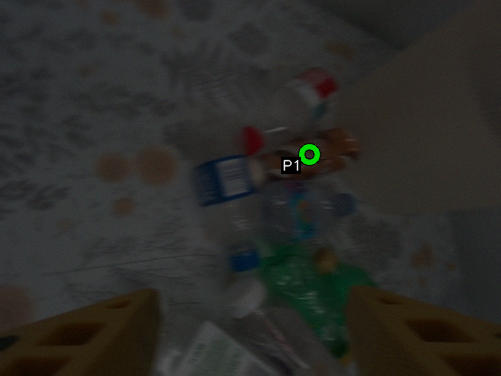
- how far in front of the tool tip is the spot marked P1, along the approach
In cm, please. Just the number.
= 27.8
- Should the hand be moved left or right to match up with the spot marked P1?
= right
